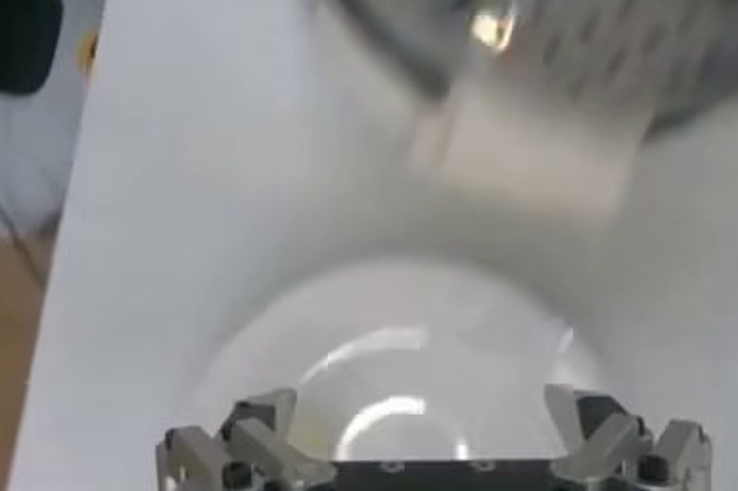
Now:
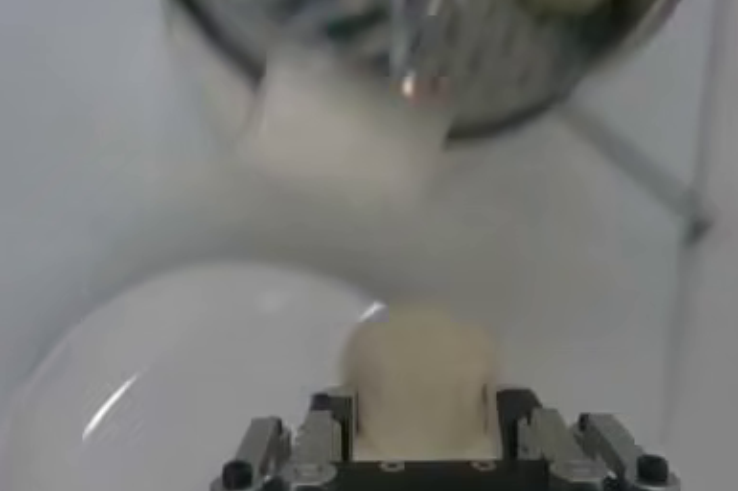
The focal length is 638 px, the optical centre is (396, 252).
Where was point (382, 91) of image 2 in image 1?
[572, 101]
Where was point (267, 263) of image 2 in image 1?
[413, 256]
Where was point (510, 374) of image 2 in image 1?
[664, 361]
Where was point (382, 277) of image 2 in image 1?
[529, 264]
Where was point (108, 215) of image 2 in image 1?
[256, 215]
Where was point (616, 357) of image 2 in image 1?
out of view
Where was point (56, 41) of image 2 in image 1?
[194, 39]
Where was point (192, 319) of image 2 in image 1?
[344, 316]
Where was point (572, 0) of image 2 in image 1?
out of view
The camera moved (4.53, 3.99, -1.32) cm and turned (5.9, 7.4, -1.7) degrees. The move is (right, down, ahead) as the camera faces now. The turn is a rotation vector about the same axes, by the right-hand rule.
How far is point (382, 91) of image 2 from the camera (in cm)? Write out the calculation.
Match in image 1: (572, 101)
Lens distortion: small
Corrected for the turn = (572, 101) rotated by (-5.9, -7.4, 1.7) degrees = (487, 176)
Parallax in x = 487 - 382 = 105 px
Pixels from centre = 487 - 396 = 91 px
Depth = (focal length * move right - pixels from centre * move ahead) / parallax = (638 * 4.53 - 91 * (-1.32)) / 105 = (2890.14 - (-120.12)) / 105 = 3010.26 / 105 = 28.7 cm
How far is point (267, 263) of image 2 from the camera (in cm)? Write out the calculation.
Match in image 1: (413, 256)
Lens distortion: small
Corrected for the turn = (413, 256) rotated by (-5.9, -7.4, 1.7) degrees = (329, 322)
Parallax in x = 329 - 267 = 62 px
Pixels from centre = 329 - 396 = -67 px
Depth = (focal length * move right - pixels from centre * move ahead) / parallax = (638 * 4.53 - (-67) * (-1.32)) / 62 = (2890.14 - 88.44) / 62 = 2801.7 / 62 = 45.2 cm
